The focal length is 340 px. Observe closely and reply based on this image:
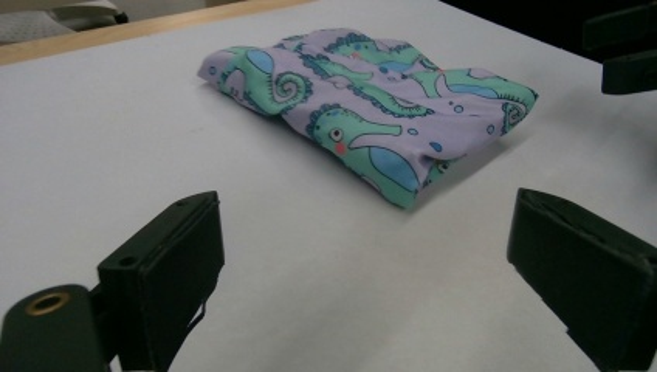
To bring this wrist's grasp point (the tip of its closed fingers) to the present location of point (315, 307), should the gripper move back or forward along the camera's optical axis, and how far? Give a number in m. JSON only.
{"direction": "forward", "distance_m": 0.053}

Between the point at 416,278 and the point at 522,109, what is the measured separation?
154mm

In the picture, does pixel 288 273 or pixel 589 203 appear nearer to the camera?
pixel 288 273

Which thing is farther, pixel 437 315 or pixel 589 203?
pixel 589 203

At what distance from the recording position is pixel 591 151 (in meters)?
0.276

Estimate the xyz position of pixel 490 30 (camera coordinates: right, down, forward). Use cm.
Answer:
(21.4, -20.7, 44.3)

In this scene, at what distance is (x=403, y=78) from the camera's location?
0.281 metres

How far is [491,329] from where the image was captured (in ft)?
0.546

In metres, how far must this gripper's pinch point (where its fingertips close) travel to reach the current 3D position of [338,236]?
0.087

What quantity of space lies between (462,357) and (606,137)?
10.12 inches

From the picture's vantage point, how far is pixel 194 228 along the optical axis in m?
0.079

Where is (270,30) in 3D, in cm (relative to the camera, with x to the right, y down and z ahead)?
(-6.7, -17.9, 38.5)

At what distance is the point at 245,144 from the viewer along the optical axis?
24.6 centimetres

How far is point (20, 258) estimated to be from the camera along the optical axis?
171mm

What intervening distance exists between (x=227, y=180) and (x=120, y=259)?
16.1cm

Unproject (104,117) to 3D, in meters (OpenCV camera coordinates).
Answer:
(-0.171, -0.053, 0.255)

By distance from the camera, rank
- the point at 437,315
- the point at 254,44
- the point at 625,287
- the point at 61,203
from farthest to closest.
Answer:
the point at 254,44
the point at 61,203
the point at 437,315
the point at 625,287

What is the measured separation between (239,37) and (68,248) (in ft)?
0.900

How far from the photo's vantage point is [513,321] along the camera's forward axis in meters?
0.170

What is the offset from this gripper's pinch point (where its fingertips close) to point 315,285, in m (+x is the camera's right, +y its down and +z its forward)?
(-0.017, 0.044, 0.061)

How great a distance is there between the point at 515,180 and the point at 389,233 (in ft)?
0.367

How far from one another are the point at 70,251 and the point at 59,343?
0.158m

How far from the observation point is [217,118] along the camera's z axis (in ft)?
0.868

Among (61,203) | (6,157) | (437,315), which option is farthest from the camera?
(6,157)

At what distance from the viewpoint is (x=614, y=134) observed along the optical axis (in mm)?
295

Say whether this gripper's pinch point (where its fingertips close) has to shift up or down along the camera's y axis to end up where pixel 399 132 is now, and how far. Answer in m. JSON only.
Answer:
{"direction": "up", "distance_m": 0.040}
